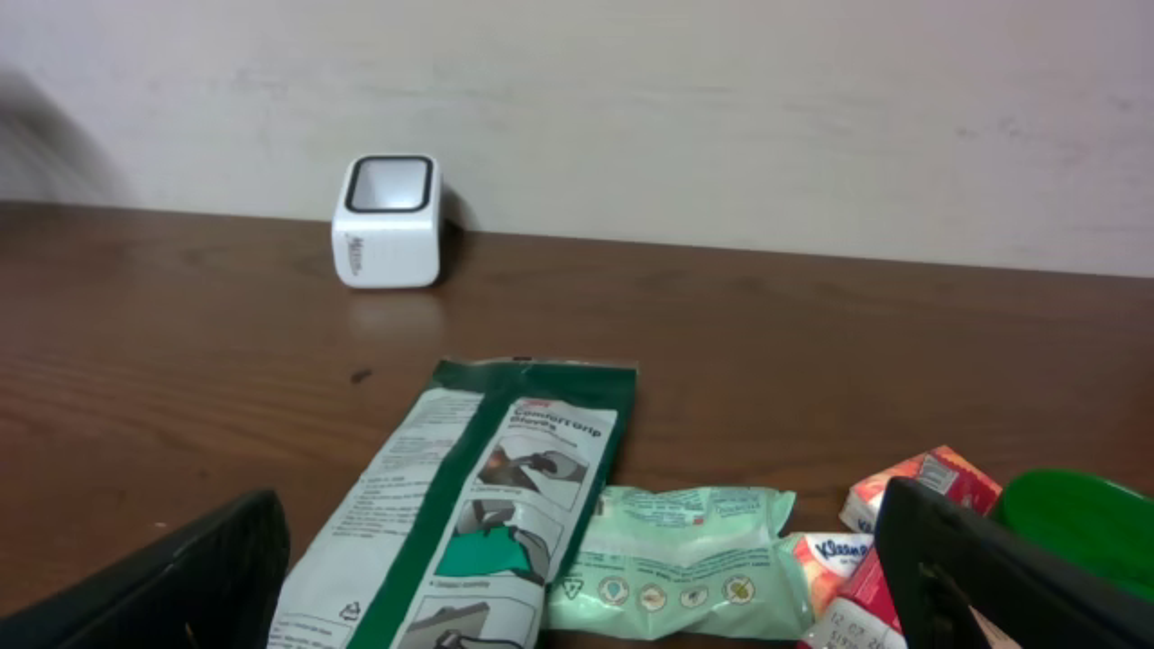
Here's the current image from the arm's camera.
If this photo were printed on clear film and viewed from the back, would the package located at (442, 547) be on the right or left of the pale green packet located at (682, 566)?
Right.

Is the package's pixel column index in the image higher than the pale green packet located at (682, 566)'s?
No.

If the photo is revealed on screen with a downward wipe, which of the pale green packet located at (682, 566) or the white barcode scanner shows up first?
The white barcode scanner.

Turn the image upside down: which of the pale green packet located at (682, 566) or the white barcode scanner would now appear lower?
The white barcode scanner.

